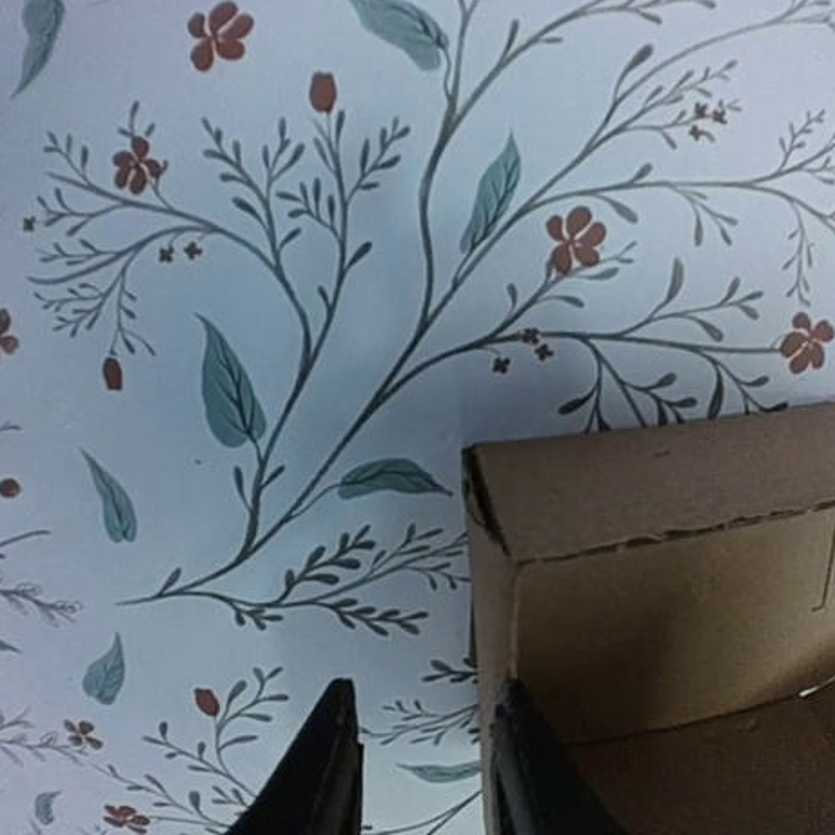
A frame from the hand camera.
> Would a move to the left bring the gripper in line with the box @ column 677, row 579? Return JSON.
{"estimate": false}
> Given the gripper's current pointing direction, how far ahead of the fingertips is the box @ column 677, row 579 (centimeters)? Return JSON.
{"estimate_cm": 5}
